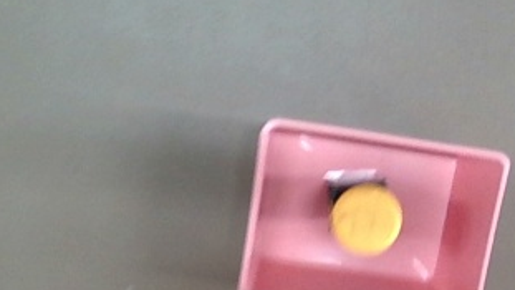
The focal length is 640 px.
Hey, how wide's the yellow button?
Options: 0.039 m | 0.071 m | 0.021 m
0.039 m
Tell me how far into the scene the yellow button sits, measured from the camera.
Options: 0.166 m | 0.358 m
0.358 m
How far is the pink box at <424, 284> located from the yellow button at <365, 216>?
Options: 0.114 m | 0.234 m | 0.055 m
0.114 m
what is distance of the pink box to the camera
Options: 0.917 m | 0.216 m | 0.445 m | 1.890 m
0.445 m
